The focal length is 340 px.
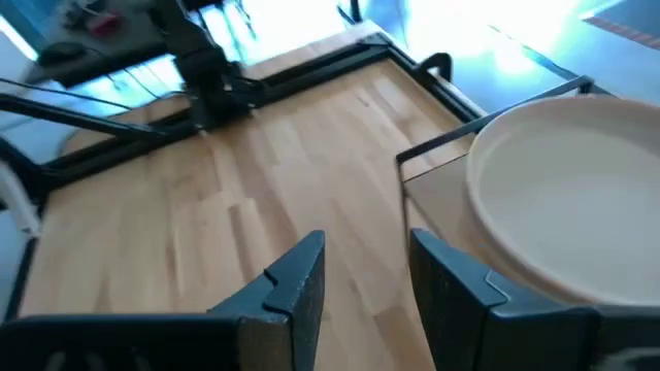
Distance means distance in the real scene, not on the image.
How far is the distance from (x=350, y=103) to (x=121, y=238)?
45.6 centimetres

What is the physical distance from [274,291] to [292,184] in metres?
0.47

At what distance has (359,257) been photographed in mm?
436

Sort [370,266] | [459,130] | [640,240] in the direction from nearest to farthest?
[640,240], [459,130], [370,266]

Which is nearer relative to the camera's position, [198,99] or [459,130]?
[459,130]

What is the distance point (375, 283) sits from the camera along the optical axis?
40.9 cm

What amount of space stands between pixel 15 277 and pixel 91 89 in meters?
0.55

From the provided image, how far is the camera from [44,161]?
67.4 centimetres

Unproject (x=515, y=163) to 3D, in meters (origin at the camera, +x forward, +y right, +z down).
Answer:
(0.267, 0.143, -0.018)

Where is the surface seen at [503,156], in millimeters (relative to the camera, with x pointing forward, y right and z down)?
(270, 136, -24)

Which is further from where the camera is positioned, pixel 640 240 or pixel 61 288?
pixel 61 288

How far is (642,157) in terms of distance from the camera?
0.25 meters

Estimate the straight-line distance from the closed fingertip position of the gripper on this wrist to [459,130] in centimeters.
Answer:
21.9

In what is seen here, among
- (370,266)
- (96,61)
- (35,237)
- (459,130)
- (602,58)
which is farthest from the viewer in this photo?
(602,58)

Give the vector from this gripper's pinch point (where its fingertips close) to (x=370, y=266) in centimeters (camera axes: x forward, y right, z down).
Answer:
(31.6, 3.3, 8.4)

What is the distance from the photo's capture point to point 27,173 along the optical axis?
59.2cm

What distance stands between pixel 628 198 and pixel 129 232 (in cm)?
62.0

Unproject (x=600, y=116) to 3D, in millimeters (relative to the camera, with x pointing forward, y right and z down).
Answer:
(268, 214, -56)

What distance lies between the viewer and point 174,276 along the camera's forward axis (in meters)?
0.47

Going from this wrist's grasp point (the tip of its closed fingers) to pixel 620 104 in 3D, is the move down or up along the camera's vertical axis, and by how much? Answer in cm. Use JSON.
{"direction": "up", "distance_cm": 8.3}

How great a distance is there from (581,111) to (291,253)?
29.3 cm

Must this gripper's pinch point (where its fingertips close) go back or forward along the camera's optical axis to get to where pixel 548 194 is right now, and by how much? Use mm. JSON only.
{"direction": "forward", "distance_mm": 142}

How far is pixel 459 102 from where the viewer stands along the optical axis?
577mm

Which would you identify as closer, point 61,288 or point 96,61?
point 61,288

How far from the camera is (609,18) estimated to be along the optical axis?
2.12 metres

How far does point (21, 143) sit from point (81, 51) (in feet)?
0.97

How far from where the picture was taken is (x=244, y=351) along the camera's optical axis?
0.04 meters
